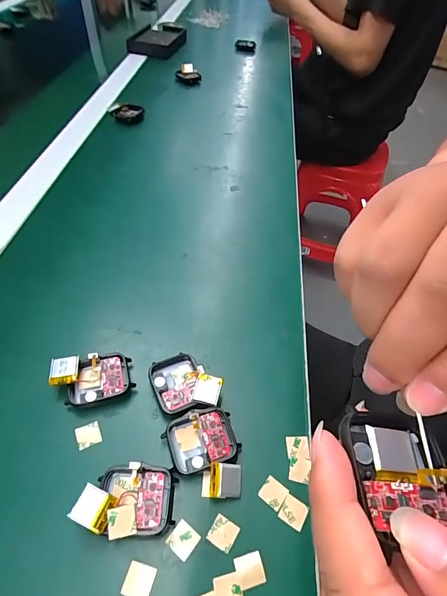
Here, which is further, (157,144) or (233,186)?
(157,144)

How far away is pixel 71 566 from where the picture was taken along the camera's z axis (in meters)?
0.199

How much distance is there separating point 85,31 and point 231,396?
1765mm

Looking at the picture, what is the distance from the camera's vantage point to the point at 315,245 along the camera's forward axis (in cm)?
126.5

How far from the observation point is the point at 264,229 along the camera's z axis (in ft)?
1.299

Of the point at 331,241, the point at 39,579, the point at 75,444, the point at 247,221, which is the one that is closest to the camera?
the point at 39,579

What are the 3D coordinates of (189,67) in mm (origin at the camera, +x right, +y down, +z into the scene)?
(-63, -431, 659)

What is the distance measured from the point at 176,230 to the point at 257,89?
1.431 feet

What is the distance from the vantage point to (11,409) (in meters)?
0.250

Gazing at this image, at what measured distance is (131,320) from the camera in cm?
31.0

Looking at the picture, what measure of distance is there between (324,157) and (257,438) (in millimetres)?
1094

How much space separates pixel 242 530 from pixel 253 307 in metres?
0.175

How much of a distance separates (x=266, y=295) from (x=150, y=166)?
0.849 ft

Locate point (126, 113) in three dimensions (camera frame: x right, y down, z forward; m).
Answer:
(-0.149, -0.284, 0.543)

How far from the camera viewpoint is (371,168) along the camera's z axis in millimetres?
1064

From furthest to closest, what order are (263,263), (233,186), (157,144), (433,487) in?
(157,144) → (233,186) → (263,263) → (433,487)

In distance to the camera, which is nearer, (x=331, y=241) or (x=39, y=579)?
(x=39, y=579)

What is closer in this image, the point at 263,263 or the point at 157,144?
the point at 263,263

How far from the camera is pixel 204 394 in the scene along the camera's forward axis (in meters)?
0.251

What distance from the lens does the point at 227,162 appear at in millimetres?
483

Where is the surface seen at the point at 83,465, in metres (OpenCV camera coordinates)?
(-0.092, 0.110, 0.231)

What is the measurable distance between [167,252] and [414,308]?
0.281 m

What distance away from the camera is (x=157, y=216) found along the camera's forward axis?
16.10 inches
